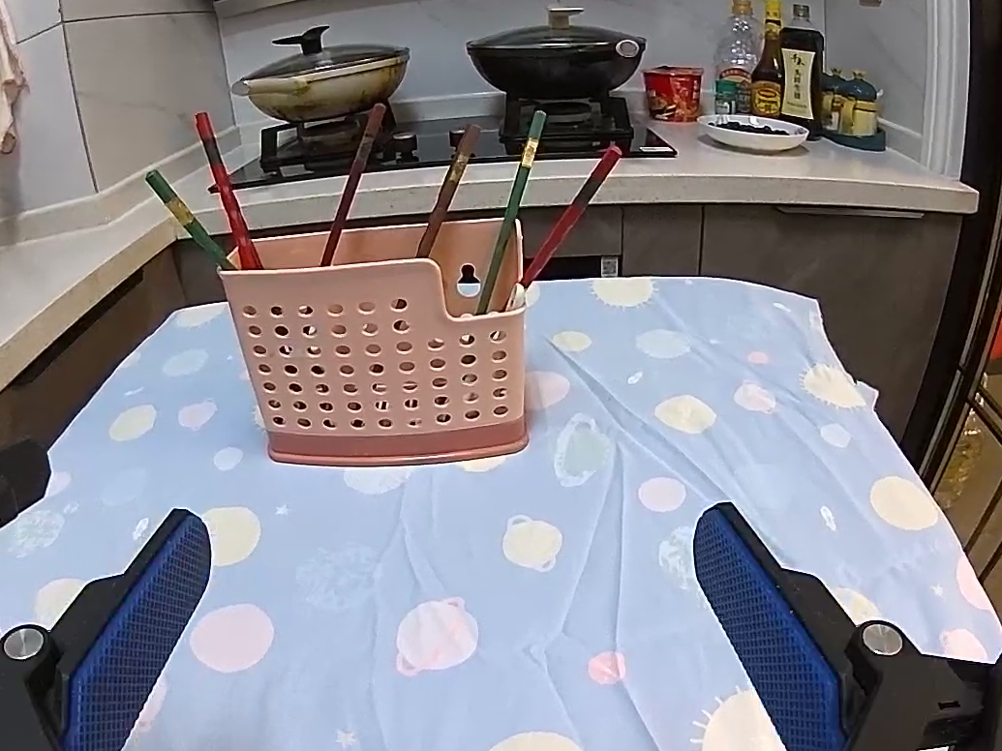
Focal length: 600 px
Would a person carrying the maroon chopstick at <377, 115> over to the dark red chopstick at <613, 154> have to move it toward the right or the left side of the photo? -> Right
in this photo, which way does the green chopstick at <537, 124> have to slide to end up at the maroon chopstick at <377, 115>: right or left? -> Left
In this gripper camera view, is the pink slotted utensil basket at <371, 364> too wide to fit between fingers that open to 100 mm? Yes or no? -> Yes
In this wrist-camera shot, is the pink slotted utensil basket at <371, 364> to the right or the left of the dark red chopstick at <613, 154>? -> Left
